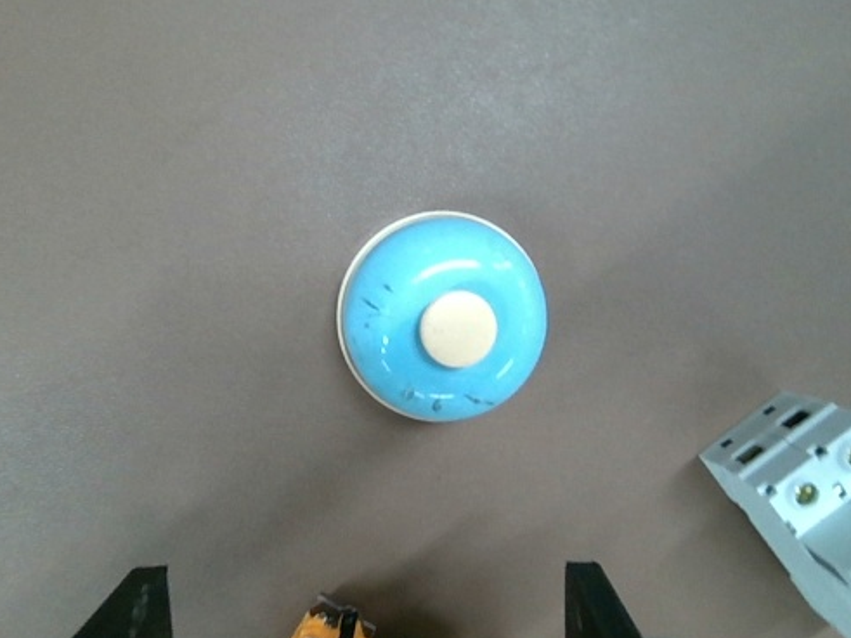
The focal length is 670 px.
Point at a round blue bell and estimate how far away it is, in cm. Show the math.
Location: (442, 318)
Edge pixels: (338, 316), (546, 316)
Apparent size = 546 - 338 = 208 px
True size: about 5.7 cm
Distance = focal length * true size / apparent size = 670 * 5.7 / 208 = 18.4 cm
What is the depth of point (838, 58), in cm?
20.9
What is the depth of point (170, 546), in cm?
21.9
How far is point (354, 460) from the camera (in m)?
0.22
